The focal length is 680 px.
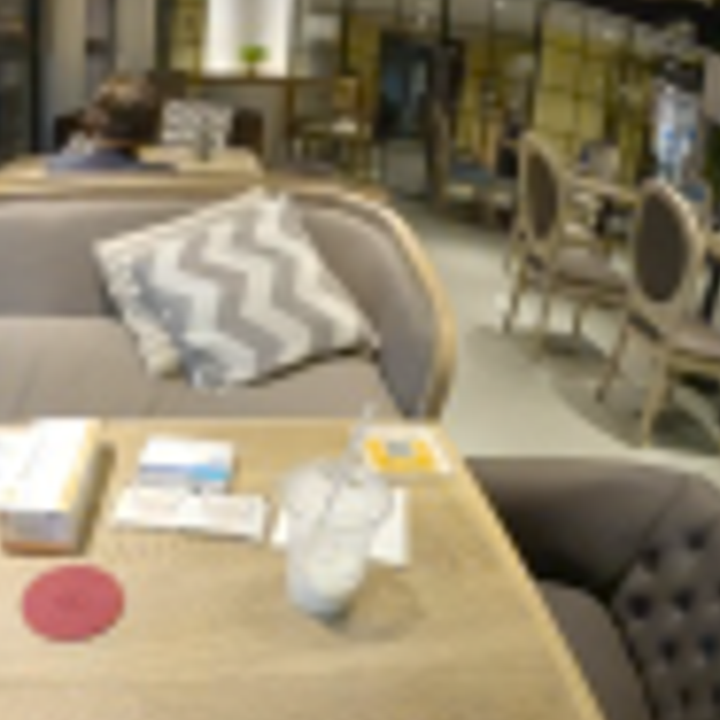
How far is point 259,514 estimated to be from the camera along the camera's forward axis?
2.114 ft

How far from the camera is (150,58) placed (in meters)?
5.811

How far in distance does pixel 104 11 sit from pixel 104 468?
19.237 feet

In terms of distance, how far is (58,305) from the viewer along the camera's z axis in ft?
5.138

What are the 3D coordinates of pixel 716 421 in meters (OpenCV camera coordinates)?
(1.678, 0.201, 2.854)

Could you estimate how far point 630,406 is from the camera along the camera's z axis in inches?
111.73

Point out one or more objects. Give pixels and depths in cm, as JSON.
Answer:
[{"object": "red coaster", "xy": [73, 607], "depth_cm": 49.3}, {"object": "pale cup", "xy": [336, 553], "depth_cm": 50.9}, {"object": "dark armchair", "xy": [692, 615], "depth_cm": 82.1}, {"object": "book", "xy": [27, 483], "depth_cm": 55.7}, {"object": "grey sofa", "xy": [34, 282], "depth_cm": 153.4}]

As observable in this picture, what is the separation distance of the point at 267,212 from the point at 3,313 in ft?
2.319

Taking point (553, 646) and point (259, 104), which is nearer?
point (553, 646)

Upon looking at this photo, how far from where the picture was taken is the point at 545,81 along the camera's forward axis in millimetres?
6054

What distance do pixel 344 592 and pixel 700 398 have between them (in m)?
3.059

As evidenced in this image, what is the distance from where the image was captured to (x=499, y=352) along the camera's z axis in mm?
3128

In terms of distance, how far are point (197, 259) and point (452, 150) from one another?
5.363 metres

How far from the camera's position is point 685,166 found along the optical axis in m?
6.150

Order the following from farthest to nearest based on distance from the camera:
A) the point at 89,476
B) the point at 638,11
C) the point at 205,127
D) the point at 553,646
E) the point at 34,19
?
1. the point at 638,11
2. the point at 34,19
3. the point at 205,127
4. the point at 89,476
5. the point at 553,646

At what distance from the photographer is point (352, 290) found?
1559 mm

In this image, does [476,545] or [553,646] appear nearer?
[553,646]

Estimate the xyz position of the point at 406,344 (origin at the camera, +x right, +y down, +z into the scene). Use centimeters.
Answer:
(9.7, -3.5, 140.1)
